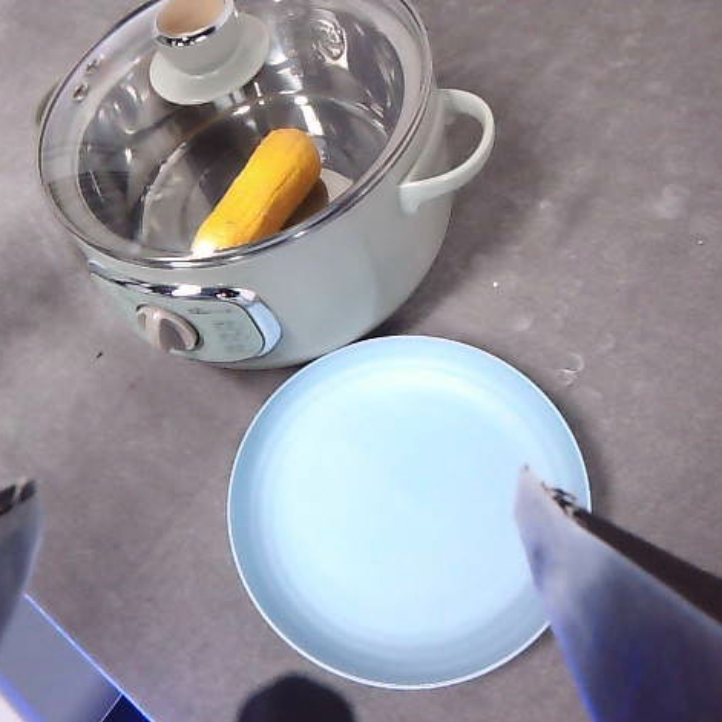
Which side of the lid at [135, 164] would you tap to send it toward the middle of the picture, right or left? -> left
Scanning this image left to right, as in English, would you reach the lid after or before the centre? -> before
